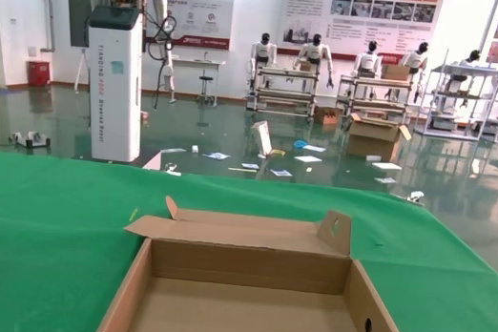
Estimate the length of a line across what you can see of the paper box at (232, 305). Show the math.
Real size ≈ 24.7 cm
Edges: (116, 295), (392, 319)
Size in pixels = √((392 − 116)² + (319 − 295)²) = 277 px
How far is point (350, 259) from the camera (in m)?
0.44
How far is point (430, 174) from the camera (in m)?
4.25
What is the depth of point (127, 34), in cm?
226.9
